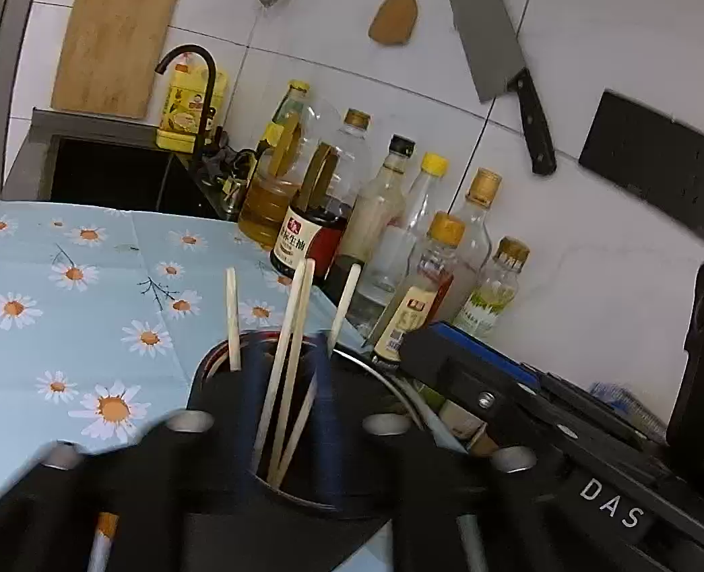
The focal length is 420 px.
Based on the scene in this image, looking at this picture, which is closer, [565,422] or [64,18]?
[565,422]

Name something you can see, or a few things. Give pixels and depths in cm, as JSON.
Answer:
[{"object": "dark round holder", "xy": [261, 545], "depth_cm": 13.5}]

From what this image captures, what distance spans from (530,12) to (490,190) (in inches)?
9.44

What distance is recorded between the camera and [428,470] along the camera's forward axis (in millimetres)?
74

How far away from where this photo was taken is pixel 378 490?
0.246 ft

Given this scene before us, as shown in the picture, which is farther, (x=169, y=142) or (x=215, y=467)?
(x=169, y=142)

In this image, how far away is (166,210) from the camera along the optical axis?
0.96m

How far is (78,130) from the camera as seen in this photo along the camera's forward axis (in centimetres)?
79.0

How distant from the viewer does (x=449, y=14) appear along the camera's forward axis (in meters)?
0.49

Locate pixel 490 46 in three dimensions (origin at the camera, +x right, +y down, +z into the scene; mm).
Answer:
(186, -291, 439)

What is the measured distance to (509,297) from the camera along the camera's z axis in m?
0.42

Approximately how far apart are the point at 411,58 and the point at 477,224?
29.3 cm

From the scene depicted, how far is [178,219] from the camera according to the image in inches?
24.95

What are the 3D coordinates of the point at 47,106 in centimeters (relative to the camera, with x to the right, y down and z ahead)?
(-74.2, -43.2, 75.2)

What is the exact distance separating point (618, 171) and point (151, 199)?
39.72 inches

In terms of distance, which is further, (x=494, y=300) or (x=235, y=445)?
(x=494, y=300)

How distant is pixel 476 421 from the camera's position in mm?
413

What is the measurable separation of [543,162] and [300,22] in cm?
65.9
